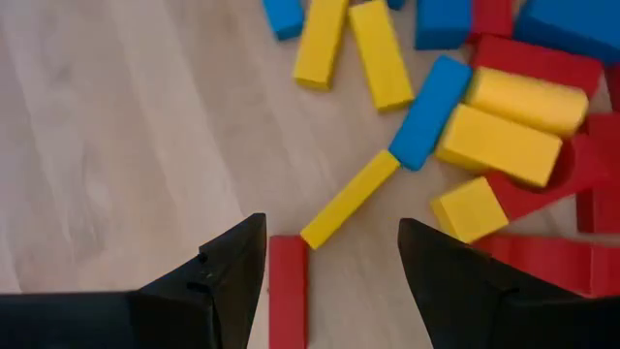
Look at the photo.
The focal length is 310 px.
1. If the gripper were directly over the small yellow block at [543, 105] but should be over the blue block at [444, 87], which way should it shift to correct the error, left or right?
left
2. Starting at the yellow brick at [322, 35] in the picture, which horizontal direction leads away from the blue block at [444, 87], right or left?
left
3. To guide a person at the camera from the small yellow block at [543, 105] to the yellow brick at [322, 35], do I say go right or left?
left
